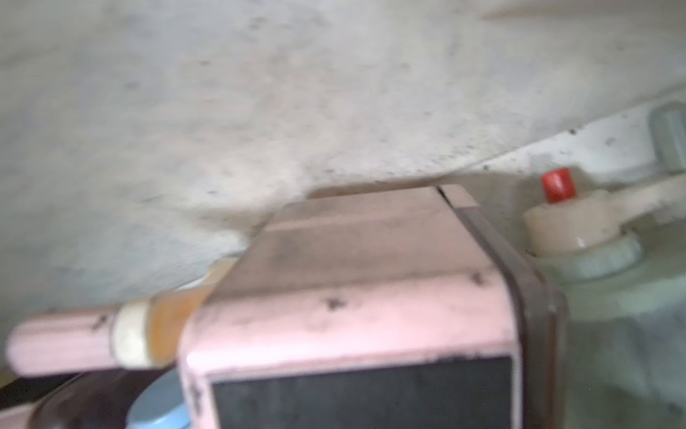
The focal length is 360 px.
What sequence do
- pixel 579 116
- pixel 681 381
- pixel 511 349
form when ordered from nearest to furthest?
pixel 511 349 → pixel 681 381 → pixel 579 116

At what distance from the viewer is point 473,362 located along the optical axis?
0.177 ft

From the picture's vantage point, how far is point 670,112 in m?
0.092

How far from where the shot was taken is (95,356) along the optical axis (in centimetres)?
9.0

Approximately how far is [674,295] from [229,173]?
5.03 inches

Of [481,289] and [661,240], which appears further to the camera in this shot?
[661,240]

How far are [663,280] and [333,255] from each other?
0.081 m

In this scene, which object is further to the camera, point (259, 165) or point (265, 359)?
point (259, 165)

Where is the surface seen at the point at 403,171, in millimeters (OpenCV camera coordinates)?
(20, -13, 112)

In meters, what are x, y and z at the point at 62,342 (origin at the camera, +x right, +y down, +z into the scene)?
(-0.061, 0.026, 0.090)

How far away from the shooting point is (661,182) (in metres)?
0.092

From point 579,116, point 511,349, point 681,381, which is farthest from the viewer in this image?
point 579,116

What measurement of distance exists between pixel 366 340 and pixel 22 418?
12.5 cm

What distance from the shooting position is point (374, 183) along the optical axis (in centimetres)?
11.5

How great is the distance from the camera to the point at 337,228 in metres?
0.086

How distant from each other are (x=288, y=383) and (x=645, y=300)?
0.087m

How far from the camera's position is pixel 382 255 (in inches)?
2.75

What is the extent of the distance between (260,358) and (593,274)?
0.281 ft

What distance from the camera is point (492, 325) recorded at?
53 mm

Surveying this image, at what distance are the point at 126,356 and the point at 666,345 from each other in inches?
5.10

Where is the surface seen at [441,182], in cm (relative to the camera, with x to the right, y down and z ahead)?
(3.2, -1.0, 11.2)

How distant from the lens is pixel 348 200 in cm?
10.6

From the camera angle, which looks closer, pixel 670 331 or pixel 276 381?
pixel 276 381
